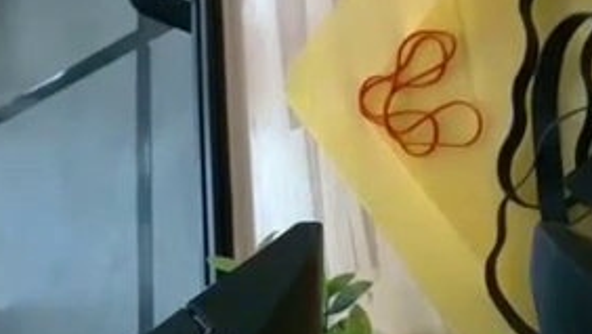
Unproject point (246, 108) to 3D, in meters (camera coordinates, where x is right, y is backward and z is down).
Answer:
(-0.039, -0.571, -0.049)

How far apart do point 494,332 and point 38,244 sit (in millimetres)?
2458

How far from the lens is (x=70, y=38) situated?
267.1 cm

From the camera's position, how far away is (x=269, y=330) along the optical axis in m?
0.072

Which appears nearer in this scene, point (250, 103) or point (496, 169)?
point (496, 169)

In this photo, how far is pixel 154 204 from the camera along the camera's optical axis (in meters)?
2.156

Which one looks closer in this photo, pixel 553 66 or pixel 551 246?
pixel 551 246

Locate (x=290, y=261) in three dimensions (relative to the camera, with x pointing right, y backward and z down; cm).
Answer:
(0.0, -8.9, 1.2)

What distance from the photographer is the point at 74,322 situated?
2370mm

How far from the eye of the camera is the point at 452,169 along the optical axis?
42.4cm

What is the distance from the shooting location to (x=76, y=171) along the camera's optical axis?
8.209 feet

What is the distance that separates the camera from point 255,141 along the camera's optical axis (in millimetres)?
559

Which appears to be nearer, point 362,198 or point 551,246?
point 551,246

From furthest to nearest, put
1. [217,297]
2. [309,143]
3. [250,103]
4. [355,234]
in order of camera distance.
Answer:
[250,103] > [309,143] > [355,234] > [217,297]

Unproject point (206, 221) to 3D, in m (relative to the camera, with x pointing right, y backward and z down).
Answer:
(-0.069, -0.558, 0.043)

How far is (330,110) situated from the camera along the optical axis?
485mm

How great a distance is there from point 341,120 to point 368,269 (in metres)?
0.107

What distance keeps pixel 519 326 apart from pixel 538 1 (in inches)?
7.55

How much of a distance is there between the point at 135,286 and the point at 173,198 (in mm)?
303

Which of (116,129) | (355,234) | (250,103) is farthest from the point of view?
(116,129)

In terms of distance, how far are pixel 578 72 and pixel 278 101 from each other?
9.79 inches

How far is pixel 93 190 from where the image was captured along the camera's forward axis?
94.84 inches

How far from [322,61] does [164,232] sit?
1.716m
